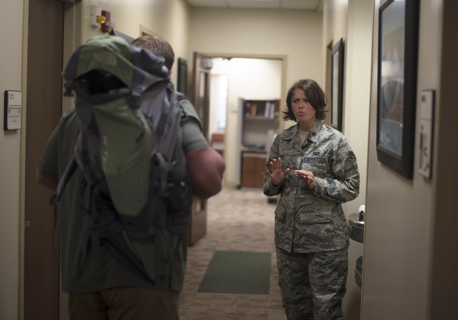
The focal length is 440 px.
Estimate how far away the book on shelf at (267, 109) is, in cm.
877.3
